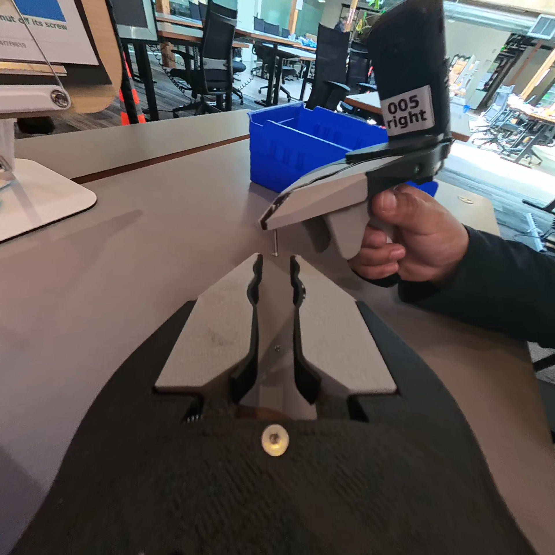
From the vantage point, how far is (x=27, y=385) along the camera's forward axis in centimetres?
15.6

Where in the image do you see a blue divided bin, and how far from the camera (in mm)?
[303, 150], 335 mm

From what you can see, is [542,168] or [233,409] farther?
[542,168]

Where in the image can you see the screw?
[275, 244]

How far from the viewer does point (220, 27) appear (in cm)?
216.2

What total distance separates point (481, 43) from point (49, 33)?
7714mm

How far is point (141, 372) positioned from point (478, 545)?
0.260 ft

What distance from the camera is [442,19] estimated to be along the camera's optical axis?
147mm

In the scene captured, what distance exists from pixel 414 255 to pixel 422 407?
18.5 centimetres

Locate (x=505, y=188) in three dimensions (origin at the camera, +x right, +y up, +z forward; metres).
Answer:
(3.118, 1.224, 3.186)

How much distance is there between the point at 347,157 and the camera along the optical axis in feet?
0.648

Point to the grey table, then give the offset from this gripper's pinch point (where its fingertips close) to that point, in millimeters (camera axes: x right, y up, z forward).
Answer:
(150,240), offset (-147, 29, 118)

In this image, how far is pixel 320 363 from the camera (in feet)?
0.230

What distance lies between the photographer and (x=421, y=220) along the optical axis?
0.582ft

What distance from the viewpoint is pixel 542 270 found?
22.9cm

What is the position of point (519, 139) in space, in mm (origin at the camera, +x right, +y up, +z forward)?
(4416, 2518, 4248)

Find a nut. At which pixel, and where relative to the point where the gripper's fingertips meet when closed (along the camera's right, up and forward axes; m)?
[277,347], offset (0.001, -0.077, 0.056)

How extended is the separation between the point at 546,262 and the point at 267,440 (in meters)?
0.330

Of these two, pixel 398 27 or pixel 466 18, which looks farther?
pixel 466 18

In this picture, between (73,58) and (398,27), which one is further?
(73,58)

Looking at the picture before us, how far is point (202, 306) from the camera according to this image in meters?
0.092
